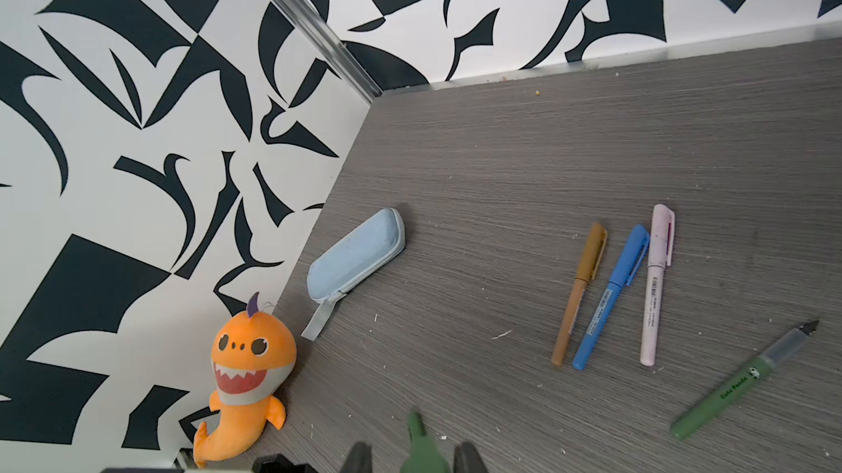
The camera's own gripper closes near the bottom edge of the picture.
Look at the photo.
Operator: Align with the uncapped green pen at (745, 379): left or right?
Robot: right
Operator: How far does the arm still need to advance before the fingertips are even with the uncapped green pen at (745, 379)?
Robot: 0.14 meters
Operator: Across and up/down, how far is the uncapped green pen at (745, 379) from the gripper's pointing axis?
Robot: 0.23 meters to the right and 0.11 meters down
